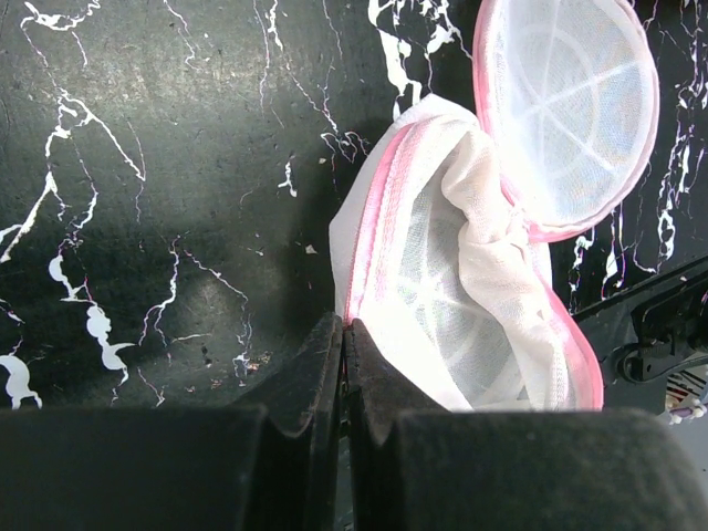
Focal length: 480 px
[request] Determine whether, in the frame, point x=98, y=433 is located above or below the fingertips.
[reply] below
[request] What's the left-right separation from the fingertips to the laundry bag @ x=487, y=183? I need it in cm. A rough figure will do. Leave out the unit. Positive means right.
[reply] 7
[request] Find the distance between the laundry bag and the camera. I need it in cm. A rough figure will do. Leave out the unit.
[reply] 23
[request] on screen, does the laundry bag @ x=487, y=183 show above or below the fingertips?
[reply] above
